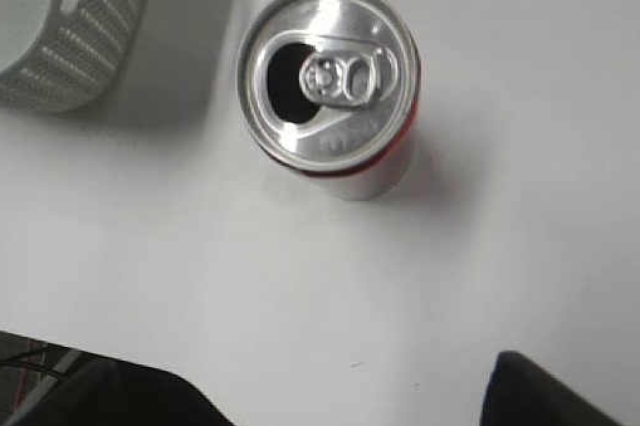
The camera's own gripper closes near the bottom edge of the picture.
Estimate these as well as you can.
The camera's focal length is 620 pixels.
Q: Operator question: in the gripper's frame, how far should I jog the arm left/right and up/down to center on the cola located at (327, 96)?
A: Shift 0.8 cm right and 4.7 cm up.
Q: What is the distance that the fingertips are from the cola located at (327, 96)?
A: I'd put it at 10.2 cm.
